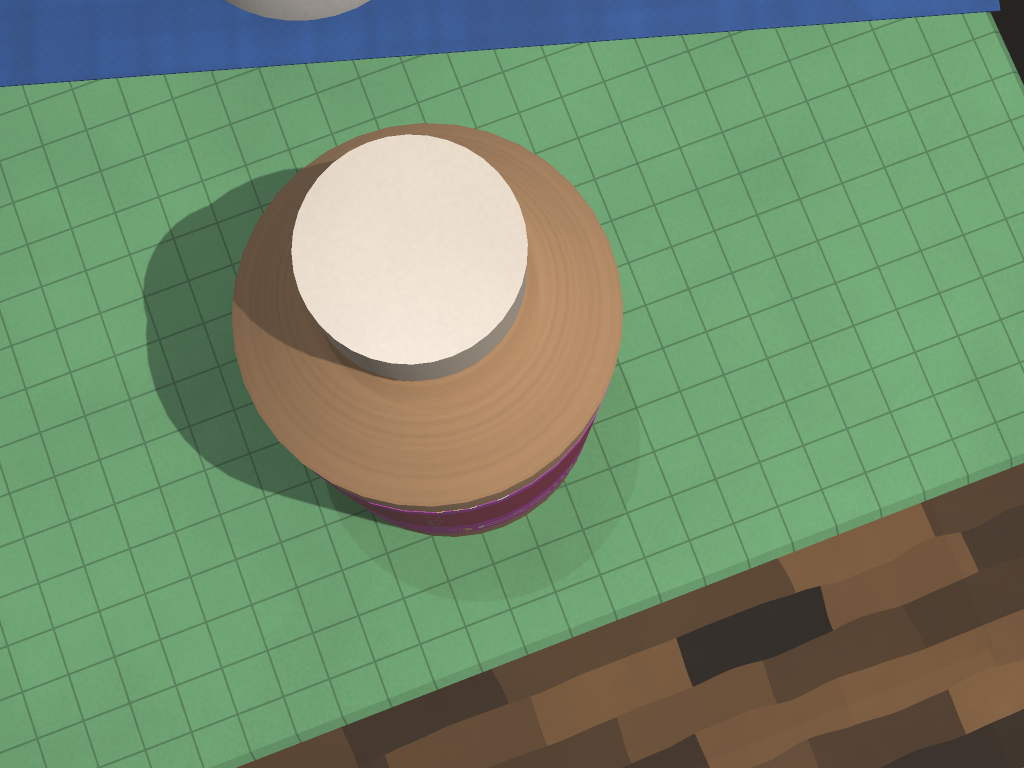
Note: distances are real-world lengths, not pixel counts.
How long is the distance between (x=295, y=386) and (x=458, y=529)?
7.7 centimetres

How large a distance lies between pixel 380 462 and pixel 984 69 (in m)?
0.183

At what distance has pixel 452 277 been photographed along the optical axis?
183mm

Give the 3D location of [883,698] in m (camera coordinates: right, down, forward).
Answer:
(0.248, 0.210, 0.967)

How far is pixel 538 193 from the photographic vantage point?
21.3 cm

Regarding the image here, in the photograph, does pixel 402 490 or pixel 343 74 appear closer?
pixel 402 490

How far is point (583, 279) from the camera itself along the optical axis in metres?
0.213

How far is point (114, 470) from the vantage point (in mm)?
305

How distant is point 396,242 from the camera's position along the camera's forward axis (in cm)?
18.3

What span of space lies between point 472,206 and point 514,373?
28 millimetres

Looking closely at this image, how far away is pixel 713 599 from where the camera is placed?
38.46 inches

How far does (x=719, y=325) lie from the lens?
0.310m

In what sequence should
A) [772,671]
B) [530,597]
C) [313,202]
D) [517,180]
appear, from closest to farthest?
[313,202], [517,180], [530,597], [772,671]

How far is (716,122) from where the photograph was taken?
317mm

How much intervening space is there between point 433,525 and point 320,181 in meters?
0.095

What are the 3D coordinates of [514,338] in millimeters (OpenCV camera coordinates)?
(0, -6, 199)

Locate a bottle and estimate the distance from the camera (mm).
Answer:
[430, 325], 182 mm

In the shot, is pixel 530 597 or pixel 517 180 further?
pixel 530 597
